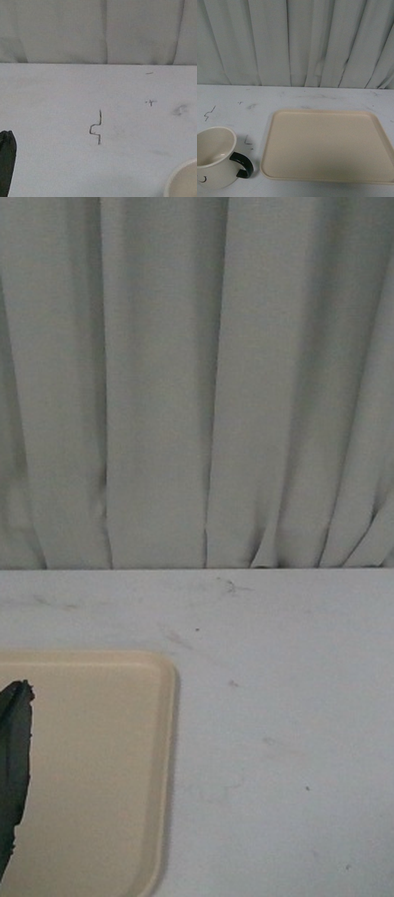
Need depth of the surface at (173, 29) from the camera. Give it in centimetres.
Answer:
53.8
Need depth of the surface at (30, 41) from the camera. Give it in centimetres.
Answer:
57.4
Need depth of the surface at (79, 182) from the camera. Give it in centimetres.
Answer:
41.0
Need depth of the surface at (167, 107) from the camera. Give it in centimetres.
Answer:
51.1
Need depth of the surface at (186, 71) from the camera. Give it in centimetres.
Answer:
58.5
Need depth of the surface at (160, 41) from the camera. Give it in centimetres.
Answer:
55.8
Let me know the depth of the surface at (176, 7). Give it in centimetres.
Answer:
50.8
